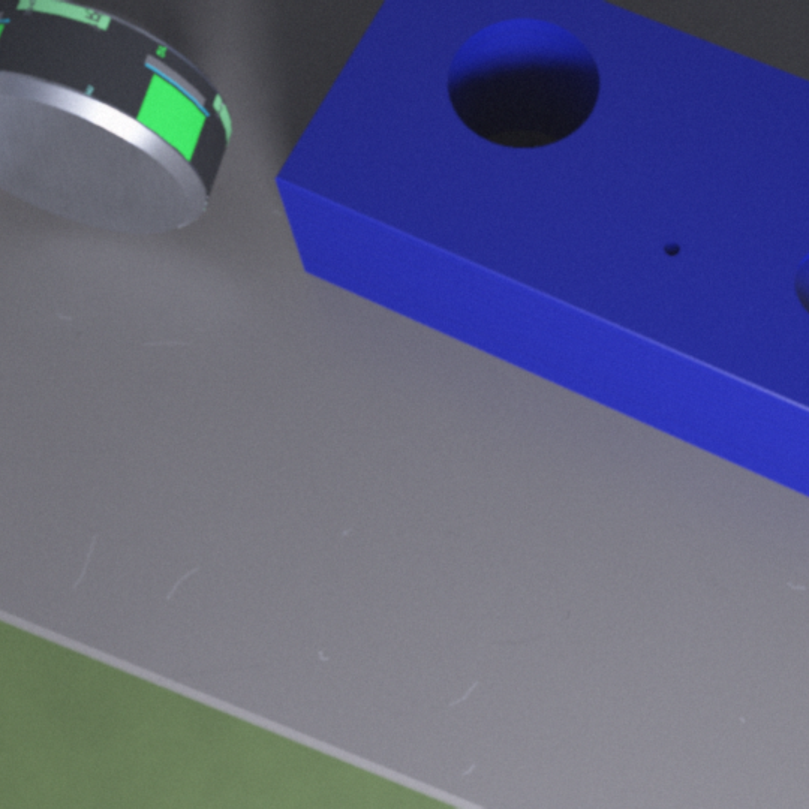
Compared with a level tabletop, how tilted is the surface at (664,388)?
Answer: 90 deg
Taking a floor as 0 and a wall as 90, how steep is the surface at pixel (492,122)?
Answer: 90 deg
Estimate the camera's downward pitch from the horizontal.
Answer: 70 deg
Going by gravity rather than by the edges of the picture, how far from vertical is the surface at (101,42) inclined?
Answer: 70 deg
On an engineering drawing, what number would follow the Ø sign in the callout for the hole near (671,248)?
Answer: 0.5 cm
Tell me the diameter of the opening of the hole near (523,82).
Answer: 4.5 cm
